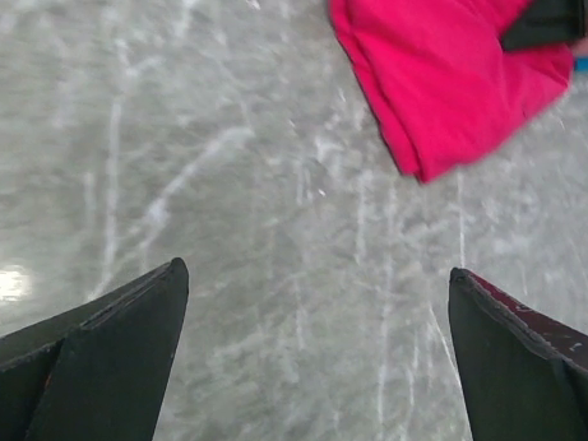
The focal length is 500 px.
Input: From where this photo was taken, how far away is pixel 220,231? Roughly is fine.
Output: Depth: 337 mm.
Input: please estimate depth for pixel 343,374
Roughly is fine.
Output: Its depth is about 351 mm.
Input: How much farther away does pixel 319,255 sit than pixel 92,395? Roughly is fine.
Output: Around 268 mm deeper.
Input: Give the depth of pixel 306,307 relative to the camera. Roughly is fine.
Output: The camera is 351 mm from pixel 306,307.
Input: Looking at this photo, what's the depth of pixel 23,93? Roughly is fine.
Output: I'd say 306 mm.
